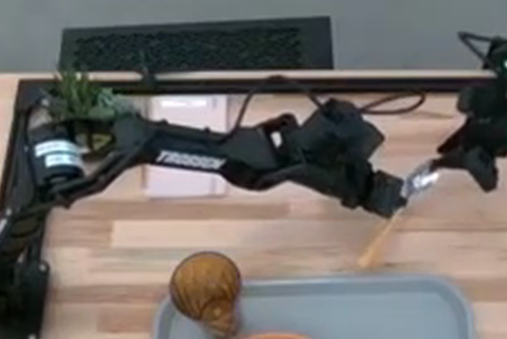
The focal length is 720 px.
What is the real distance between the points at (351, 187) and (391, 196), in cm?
7.0
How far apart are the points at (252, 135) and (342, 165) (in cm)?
13.9
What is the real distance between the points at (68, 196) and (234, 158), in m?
0.20
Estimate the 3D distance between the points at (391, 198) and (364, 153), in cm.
8.1
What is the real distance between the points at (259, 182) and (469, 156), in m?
0.28
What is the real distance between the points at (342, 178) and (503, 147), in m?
0.23
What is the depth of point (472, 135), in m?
1.04
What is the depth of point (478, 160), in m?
0.93
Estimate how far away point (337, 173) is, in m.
0.96
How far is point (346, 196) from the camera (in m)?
0.98
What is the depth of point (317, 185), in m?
0.96
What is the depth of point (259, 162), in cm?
87.0
